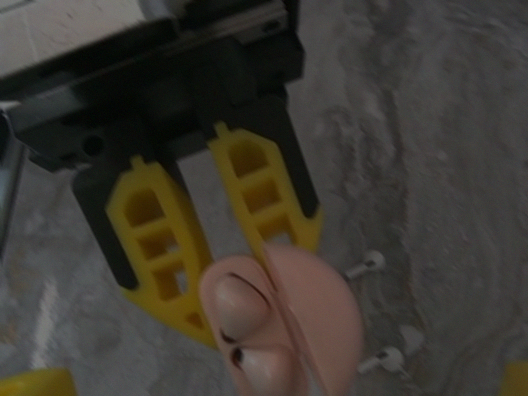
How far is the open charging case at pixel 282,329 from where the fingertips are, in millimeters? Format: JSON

{"estimate_mm": 39}

